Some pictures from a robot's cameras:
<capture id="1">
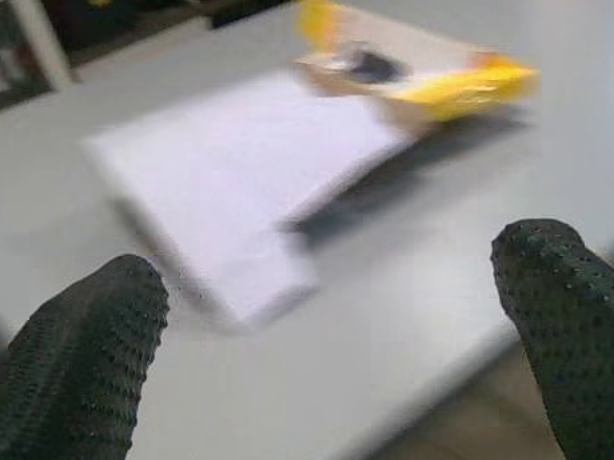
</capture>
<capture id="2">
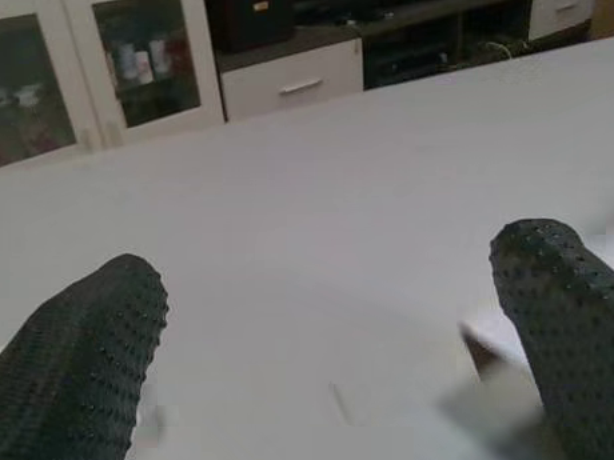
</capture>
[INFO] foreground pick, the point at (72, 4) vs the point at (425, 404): point at (425, 404)
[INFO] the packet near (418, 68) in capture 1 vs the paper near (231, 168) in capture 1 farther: packet
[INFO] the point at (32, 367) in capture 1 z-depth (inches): 2.5
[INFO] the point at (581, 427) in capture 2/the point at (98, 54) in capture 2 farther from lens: point at (98, 54) in capture 2
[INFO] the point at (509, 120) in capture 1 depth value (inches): 12.2
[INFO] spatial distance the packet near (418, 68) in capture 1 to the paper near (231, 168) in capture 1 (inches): 6.1
